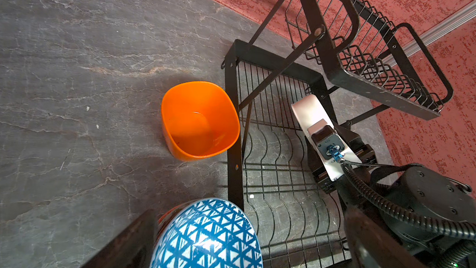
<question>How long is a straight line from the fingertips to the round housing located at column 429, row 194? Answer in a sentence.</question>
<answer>I'd put it at 8.5 inches.</answer>
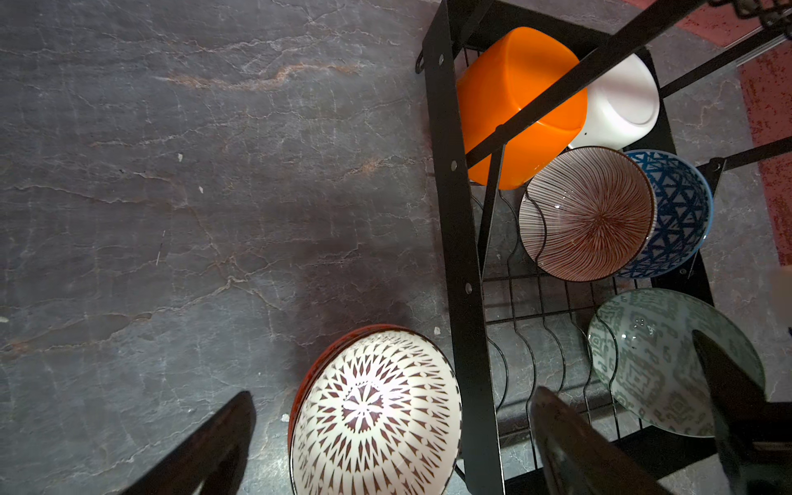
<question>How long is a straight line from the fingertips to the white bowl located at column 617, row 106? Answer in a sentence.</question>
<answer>I'd put it at 13.5 inches.</answer>
